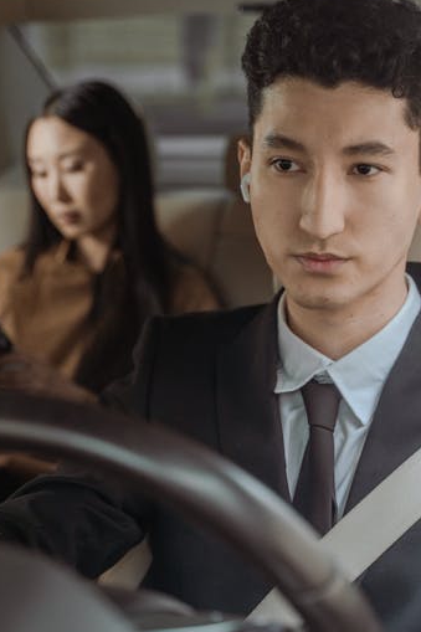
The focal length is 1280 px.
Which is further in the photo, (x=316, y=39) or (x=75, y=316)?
(x=75, y=316)

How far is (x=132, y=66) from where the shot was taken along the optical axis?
13.3 ft

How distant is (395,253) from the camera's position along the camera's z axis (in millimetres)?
1071

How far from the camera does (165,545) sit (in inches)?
43.0

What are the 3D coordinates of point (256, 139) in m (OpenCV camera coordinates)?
(0.04, -0.15, 1.09)

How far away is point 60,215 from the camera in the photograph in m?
2.03

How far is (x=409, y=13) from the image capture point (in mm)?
1048

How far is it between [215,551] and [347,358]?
0.72ft

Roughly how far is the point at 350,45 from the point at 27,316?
3.79 feet

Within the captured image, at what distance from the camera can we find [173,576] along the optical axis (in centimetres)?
106

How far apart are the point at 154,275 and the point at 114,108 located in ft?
1.23

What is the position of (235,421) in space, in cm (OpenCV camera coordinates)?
(2, 9, 112)

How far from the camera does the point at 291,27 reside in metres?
1.06

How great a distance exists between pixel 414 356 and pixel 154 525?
0.89ft

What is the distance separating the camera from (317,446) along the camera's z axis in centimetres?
110

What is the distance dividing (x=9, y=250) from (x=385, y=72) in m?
1.23

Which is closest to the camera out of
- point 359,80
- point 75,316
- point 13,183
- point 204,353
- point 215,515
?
point 215,515

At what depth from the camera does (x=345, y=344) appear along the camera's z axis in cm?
112

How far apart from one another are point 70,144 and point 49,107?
74 mm

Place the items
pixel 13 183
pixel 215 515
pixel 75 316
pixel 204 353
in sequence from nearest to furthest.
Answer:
pixel 215 515
pixel 204 353
pixel 75 316
pixel 13 183

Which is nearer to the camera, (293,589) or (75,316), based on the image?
(293,589)

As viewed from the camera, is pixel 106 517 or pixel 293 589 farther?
pixel 106 517

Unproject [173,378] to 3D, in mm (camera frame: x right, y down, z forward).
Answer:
(-35, 58, 1194)
